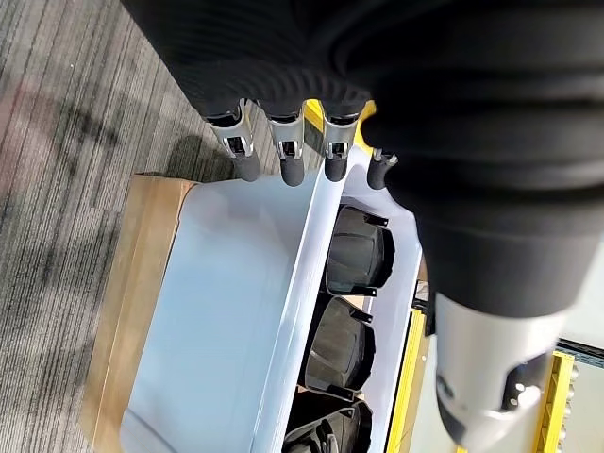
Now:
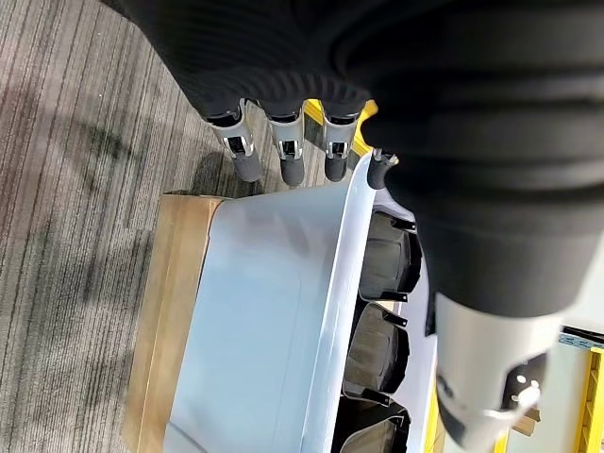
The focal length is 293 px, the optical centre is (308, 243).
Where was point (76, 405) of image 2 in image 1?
[31, 389]
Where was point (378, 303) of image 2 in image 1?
[345, 298]
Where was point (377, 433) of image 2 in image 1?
[338, 425]
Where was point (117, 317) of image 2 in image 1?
[78, 300]
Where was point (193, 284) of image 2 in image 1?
[160, 268]
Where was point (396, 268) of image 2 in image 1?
[369, 263]
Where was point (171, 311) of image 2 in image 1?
[135, 296]
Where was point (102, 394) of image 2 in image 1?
[59, 380]
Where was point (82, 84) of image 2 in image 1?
[52, 52]
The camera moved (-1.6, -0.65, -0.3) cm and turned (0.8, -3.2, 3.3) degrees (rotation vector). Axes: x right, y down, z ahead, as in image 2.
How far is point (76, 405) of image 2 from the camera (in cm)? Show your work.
In image 1: (31, 389)
Lens distortion: small
Without the rotation = (31, 389) rotated by (-0.8, 3.2, -3.3) degrees = (67, 402)
Disparity in x = 67 − 76 = -9 px, too small to triangulate
Estimated depth ≈ 45.6 cm
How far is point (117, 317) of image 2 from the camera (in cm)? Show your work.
In image 1: (78, 300)
Lens distortion: small
Without the rotation = (78, 300) rotated by (-0.8, 3.2, -3.3) degrees = (106, 314)
Disparity in x = 106 − 117 = -11 px
Pixels from centre = 106 − 308 = -202 px
Depth = (focal length × move right − pixels from centre × move ahead) ÷ disparity = (293 × (-1.6) − (-202) × (-0.3)) ÷ (-11) = (-468.8 − 60.6) ÷ (-11) = -529.4 ÷ (-11) = 48.1 cm
